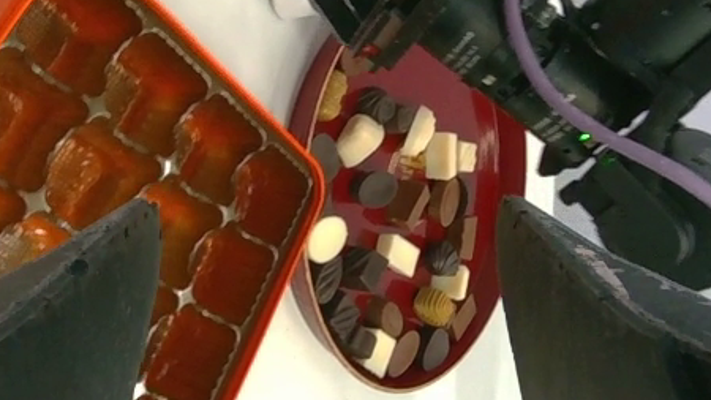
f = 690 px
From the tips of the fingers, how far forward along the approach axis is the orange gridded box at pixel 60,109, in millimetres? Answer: The orange gridded box at pixel 60,109: 95 millimetres.
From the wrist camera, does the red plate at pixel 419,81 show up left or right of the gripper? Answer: The red plate at pixel 419,81? right.
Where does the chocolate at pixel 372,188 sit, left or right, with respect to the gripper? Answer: For the chocolate at pixel 372,188, it's right.
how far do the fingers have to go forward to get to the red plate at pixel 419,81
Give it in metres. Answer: Around 0.280 metres forward.
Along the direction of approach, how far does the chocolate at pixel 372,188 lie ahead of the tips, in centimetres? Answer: The chocolate at pixel 372,188 is 17.8 centimetres ahead.
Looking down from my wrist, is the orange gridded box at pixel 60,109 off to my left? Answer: Yes
